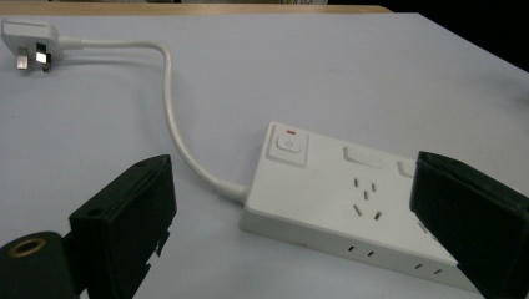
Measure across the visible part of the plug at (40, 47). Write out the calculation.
Physical size ≈ 3.4 cm
Edge pixels: (39, 63), (43, 22)
Apparent size = √((43 - 39)² + (63 - 22)²) = 41 px
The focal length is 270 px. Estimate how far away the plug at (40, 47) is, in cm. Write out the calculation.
Distance = focal length · physical size / apparent size = 270 · 3.4 / 41 = 22.4 cm
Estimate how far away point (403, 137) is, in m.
0.28
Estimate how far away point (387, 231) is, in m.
0.17
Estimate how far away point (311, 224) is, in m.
0.16
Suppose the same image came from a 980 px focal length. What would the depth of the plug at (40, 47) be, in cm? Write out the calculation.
Distance = focal length · physical size / apparent size = 980 · 3.4 / 41 = 81.3 cm
